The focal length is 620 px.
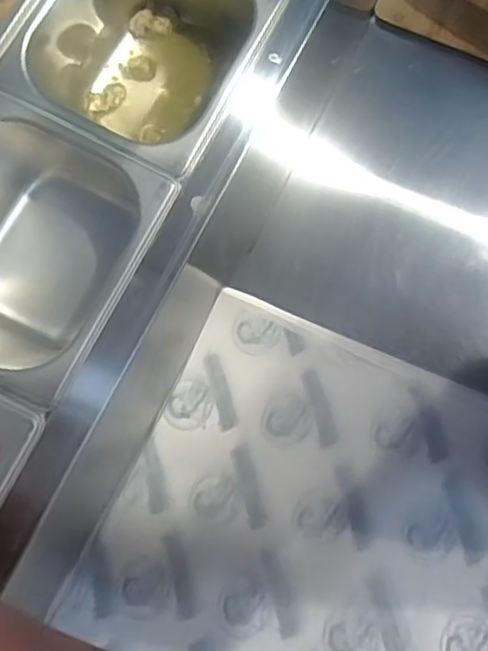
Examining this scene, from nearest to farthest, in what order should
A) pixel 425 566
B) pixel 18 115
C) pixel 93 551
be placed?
pixel 18 115 → pixel 425 566 → pixel 93 551

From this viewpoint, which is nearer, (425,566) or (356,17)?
(425,566)

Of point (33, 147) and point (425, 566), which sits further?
point (425, 566)

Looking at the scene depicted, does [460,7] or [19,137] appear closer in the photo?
[19,137]

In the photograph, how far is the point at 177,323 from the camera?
56.3 centimetres

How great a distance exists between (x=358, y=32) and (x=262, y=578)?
50.3 centimetres

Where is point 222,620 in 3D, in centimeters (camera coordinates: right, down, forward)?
(-0.8, 22.1, 54.4)

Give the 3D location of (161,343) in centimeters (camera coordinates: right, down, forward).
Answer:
(-6.4, 0.7, 55.3)

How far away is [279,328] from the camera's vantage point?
55.0 centimetres

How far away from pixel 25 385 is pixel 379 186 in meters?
0.34

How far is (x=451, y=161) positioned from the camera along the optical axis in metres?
0.55

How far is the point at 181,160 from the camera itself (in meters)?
0.44

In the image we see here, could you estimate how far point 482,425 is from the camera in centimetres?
51.3

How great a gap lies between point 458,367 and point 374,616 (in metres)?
0.21

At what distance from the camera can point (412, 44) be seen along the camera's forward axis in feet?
1.84

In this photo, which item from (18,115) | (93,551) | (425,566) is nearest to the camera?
(18,115)

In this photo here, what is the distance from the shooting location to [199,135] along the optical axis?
441mm

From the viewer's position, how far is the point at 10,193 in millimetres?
532

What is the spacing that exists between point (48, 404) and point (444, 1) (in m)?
0.51

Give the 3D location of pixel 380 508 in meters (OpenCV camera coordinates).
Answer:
(0.116, 0.142, 0.525)

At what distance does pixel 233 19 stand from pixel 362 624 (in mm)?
503

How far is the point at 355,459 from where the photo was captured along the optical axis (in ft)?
1.74

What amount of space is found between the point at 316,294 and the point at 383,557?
0.724ft
